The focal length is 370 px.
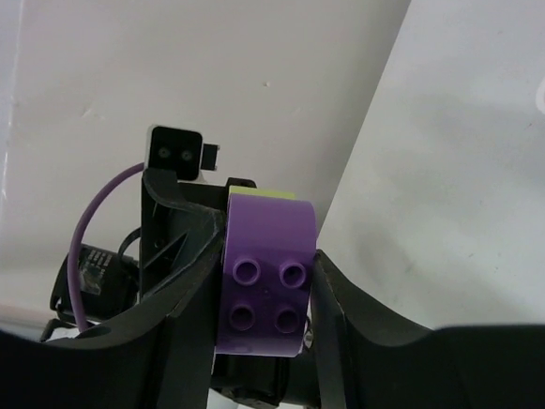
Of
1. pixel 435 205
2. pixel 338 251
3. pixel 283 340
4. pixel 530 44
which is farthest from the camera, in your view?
pixel 338 251

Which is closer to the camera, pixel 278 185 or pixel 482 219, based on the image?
pixel 482 219

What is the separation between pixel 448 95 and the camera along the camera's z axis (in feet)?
1.271

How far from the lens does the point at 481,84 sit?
1.113 ft

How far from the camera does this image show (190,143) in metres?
0.306

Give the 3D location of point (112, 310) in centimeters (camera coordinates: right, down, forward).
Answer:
(-12.5, 8.3, 28.9)

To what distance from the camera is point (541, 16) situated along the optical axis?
0.951 ft

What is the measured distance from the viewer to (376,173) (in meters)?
0.507

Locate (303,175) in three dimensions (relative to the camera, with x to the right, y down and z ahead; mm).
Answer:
(59, -54, 704)

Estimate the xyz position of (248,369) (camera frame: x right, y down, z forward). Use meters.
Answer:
(-0.028, 0.188, 0.420)

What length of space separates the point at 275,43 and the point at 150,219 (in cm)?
47.4

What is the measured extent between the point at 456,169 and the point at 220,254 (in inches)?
11.23

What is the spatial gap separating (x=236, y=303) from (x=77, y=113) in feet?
2.032

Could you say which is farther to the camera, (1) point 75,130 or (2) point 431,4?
(1) point 75,130

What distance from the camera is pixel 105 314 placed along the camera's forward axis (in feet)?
0.950

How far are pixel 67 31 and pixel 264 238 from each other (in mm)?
619

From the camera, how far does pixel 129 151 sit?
0.658m

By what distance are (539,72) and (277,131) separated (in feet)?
1.440

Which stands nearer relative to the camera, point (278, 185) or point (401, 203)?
point (401, 203)

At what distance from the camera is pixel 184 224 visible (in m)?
0.201

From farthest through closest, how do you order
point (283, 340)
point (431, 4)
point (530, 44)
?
point (431, 4)
point (530, 44)
point (283, 340)

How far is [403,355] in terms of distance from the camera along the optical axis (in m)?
0.043

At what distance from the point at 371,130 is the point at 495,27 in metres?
0.235
